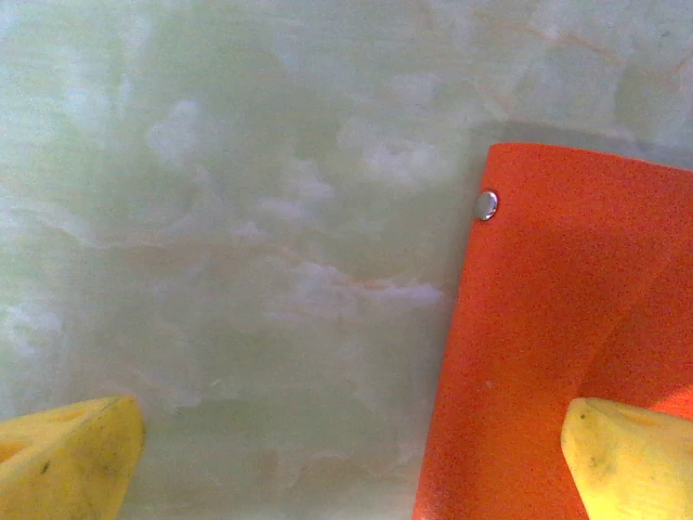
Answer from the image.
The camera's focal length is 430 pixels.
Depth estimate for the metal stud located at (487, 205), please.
Approx. 9.2 cm.

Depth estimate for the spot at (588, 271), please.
Approx. 8.9 cm.

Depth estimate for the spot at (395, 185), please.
Approx. 9.9 cm.

